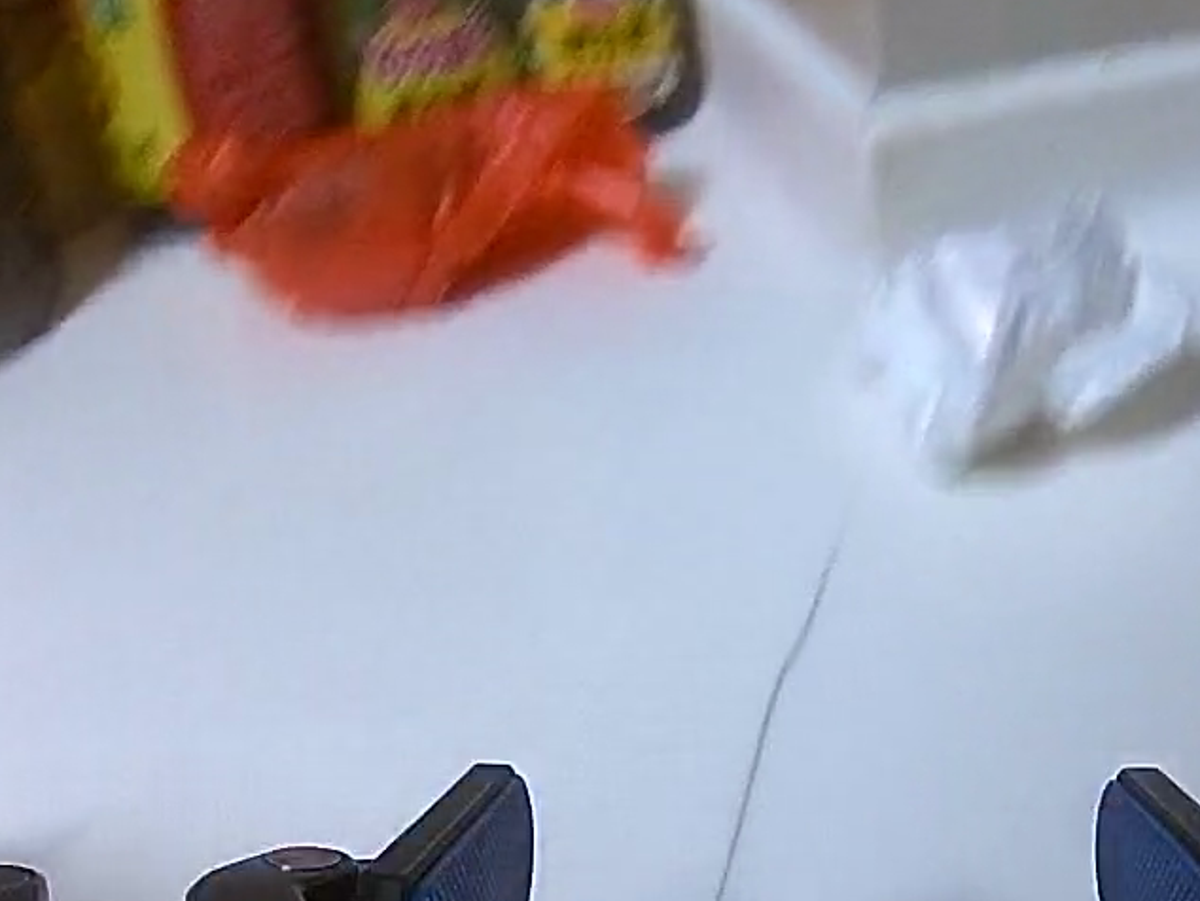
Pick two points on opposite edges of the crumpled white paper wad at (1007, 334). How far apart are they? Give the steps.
Actual span ≈ 8.3 cm
Edges: (868, 383), (1172, 278)
Span in the image = √((1172 − 868)² + (383 − 278)²) = 322 px
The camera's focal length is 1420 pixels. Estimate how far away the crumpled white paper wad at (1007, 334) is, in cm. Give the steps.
Distance = focal length × actual span ÷ span in the image = 1420 × 8.3 ÷ 322 = 36.6 cm
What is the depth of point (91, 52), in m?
0.490
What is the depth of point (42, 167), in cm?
50.4
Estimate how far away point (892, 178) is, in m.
0.415
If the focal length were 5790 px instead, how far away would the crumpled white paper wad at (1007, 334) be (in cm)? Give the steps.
Distance = focal length × actual span ÷ span in the image = 5790 × 8.3 ÷ 322 = 149.2 cm
